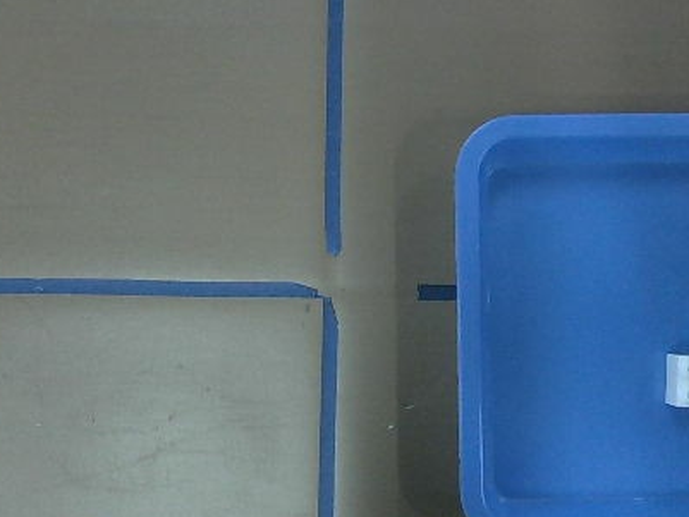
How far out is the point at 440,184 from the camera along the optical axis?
0.526m

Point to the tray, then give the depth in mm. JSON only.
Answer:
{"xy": [583, 445], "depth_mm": 506}

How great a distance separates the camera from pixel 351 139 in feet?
1.735

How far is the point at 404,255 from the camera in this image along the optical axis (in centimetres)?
52.4

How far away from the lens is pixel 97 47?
53.6 cm

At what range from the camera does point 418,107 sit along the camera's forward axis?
1.736 ft

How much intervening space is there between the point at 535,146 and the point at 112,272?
11.24 inches

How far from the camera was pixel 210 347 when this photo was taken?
20.62 inches

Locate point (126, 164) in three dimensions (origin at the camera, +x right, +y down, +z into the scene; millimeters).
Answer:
(-144, -62, 532)

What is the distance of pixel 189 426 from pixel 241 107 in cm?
21.3

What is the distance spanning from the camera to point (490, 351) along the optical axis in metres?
0.510

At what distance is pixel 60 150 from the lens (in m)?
0.533

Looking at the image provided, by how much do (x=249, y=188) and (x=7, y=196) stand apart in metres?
0.160

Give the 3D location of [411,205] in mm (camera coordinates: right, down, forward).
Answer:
(44, -35, 525)

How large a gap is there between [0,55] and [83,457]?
10.68 inches
